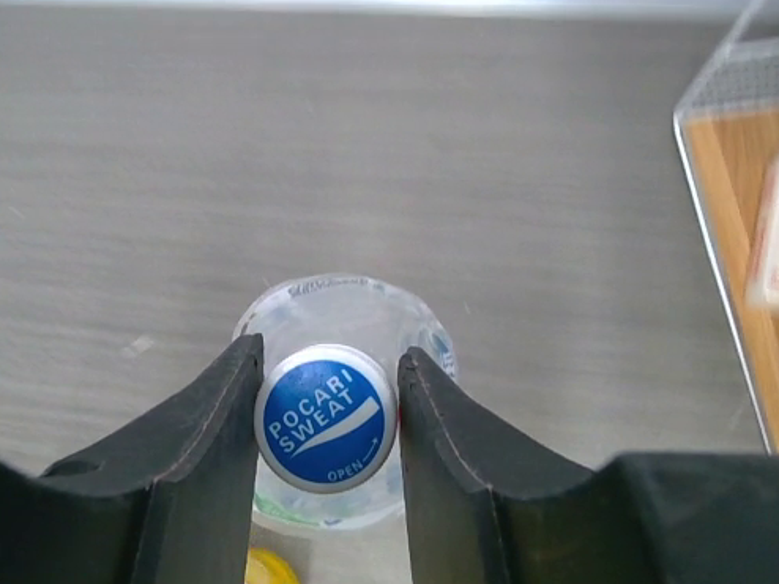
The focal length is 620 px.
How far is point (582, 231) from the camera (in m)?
0.459
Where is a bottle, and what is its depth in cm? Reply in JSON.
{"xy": [336, 330], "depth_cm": 14.9}
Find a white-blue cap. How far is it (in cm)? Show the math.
Location: (327, 408)
Edges: (326, 344), (326, 493)
Size in the image = 493 - 344 = 149 px
Real size ≈ 3.0 cm
Distance from the camera = focal length * real size / size in the image = 620 * 3.0 / 149 = 12.5 cm
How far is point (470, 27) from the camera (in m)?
0.526
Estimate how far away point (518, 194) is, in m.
0.475
